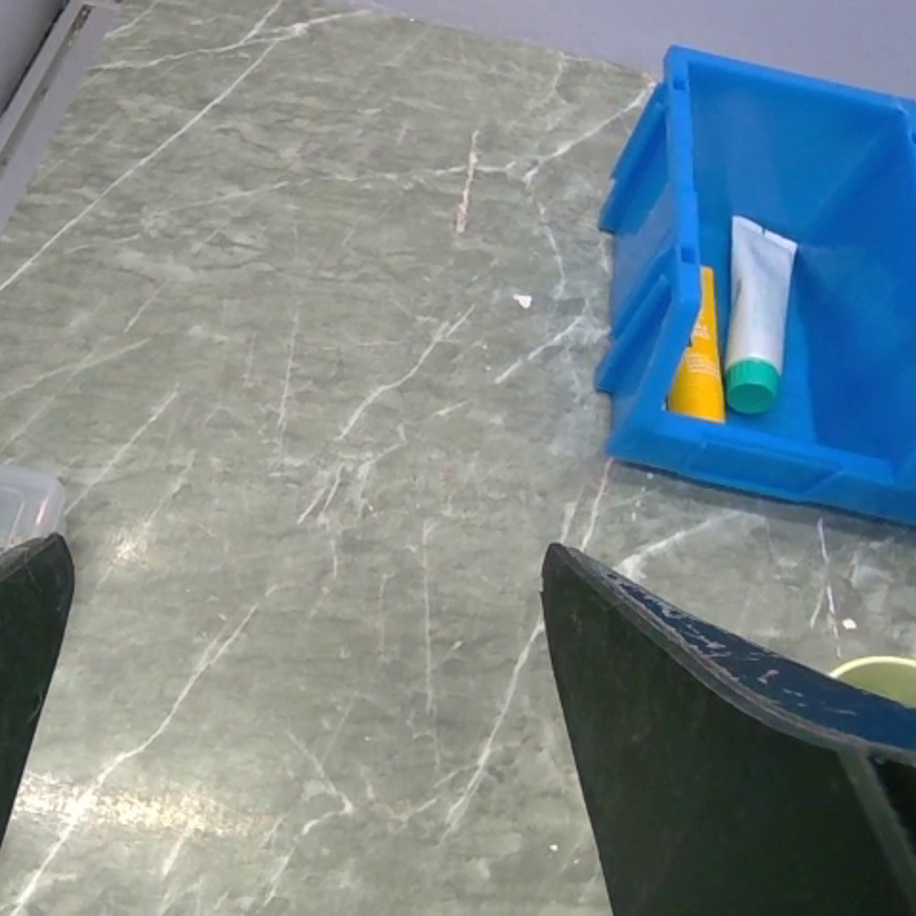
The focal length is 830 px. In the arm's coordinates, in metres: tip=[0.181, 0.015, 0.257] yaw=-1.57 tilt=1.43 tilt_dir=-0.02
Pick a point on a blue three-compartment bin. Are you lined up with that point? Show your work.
Blue three-compartment bin: pixel (903, 437)
Spot straight below the gripper: (243, 789)
Gap right in the image ≈ 0.320 m
Gap up in the image ≈ 0.167 m
Image right, in the arm's axes = (cos(yaw), sin(yaw)) = (cos(-1.57), sin(-1.57)) = (0.001, -1.000)
Image up, in the arm's axes = (-sin(yaw), cos(yaw)) = (1.000, 0.001)
Move = gap right * image right + gap up * image up = 0.320 * (0.001, -1.000) + 0.167 * (1.000, 0.001) = (0.167, -0.320) m
New position = tip + move = (0.181, 0.015) + (0.167, -0.320) = (0.348, -0.305) m
Length of the move = sqrt(0.167^2 + (-0.320)^2) = 0.361 m
Lined up (within 0.02 m)? 0.361 >= 0.02, so no
